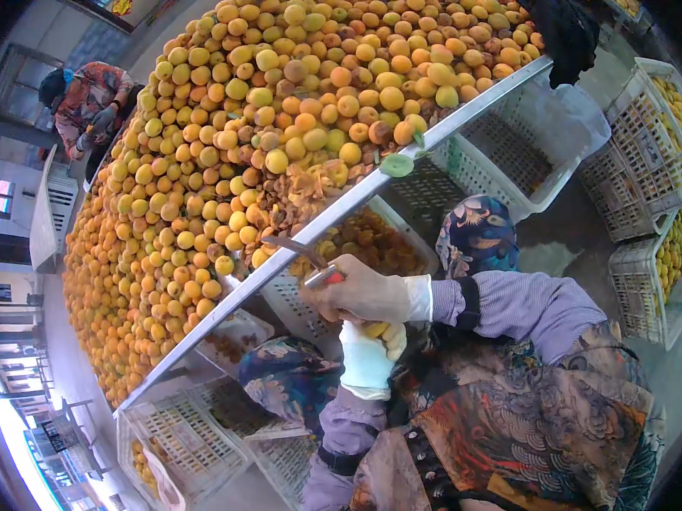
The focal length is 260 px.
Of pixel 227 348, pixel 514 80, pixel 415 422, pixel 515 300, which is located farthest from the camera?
pixel 227 348

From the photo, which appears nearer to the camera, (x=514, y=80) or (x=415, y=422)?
(x=415, y=422)

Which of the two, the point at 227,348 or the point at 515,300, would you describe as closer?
the point at 515,300

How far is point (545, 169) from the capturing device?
65.1 centimetres

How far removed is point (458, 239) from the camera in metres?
0.34

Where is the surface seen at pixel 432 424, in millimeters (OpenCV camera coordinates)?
(113, 205, 257)

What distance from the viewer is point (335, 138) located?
1.367 feet

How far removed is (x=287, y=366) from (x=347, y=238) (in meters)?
0.42

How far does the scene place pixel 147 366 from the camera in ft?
1.73

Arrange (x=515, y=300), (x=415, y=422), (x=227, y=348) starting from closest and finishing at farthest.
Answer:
(x=515, y=300), (x=415, y=422), (x=227, y=348)

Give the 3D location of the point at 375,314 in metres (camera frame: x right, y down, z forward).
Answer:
(0.036, 0.061, 0.264)

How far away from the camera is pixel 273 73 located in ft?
1.30

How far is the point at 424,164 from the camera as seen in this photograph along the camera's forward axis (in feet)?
2.59

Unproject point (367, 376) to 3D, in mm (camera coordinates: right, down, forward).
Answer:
(33, 150, 301)

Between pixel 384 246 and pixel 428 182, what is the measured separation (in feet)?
0.99

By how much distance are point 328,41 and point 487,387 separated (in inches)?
24.69

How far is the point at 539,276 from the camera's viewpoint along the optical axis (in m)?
0.24

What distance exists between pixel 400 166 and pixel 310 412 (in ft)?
1.40

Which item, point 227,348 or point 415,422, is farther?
point 227,348

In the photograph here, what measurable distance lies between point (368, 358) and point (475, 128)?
82.6 centimetres

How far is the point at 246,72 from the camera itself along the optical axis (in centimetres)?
39.7

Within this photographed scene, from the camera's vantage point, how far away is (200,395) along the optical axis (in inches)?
29.74

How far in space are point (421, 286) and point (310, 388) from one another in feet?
0.89
